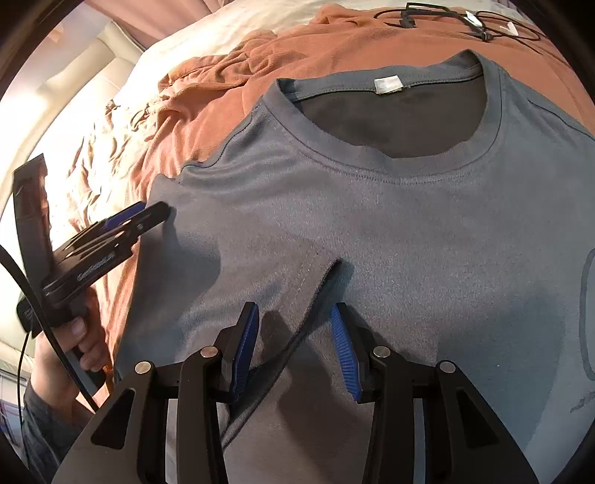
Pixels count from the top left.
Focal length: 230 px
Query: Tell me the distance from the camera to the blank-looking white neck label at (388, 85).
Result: Estimated at 0.140 metres.
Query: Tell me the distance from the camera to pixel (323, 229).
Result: Estimated at 0.131 metres.
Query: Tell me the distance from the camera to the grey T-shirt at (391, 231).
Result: Estimated at 0.115 metres.
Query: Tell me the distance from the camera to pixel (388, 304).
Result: Estimated at 0.106 metres.
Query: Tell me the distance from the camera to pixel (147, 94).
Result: Estimated at 0.467 metres.
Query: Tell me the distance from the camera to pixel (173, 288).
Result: Estimated at 0.164 metres.
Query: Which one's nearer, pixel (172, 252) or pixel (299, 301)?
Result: Closer: pixel (299, 301)
